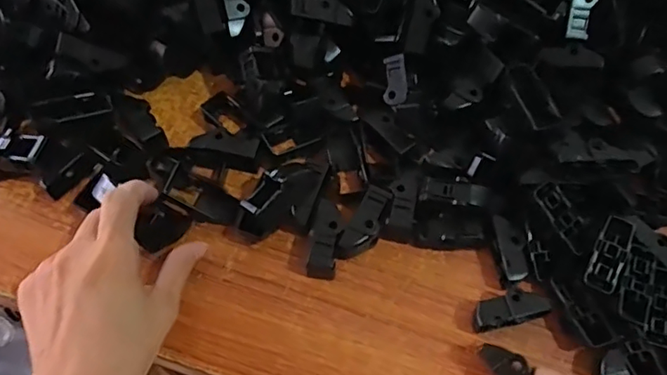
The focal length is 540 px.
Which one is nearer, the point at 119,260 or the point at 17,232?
the point at 119,260

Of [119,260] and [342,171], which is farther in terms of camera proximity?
[342,171]

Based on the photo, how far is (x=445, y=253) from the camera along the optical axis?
0.35 m

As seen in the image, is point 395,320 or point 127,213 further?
point 395,320

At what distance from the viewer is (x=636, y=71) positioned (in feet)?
1.24

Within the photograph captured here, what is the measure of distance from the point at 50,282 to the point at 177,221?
0.285 ft

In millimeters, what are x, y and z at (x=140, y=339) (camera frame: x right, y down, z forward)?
(-98, 77, 276)

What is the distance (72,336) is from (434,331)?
19.9cm

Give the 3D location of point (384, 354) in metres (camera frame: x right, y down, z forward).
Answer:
(0.030, 0.099, 0.322)

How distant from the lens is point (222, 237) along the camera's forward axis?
0.36 meters

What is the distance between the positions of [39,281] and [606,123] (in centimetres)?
37.7

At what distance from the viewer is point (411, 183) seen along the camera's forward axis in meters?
0.35

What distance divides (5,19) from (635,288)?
1.451ft

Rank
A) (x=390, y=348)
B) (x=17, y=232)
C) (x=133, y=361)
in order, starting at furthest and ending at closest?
(x=17, y=232), (x=390, y=348), (x=133, y=361)

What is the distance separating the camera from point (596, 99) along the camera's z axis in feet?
1.26

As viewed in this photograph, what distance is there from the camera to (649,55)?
1.222ft

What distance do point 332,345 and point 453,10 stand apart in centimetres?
24.1

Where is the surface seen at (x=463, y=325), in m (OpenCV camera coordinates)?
(0.079, 0.084, 0.331)

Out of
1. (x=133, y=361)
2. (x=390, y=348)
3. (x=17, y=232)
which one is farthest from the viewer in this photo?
(x=17, y=232)

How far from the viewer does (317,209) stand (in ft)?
1.14

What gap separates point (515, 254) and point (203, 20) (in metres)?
0.26

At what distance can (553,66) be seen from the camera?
1.214 ft

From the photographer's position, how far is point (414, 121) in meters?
0.39
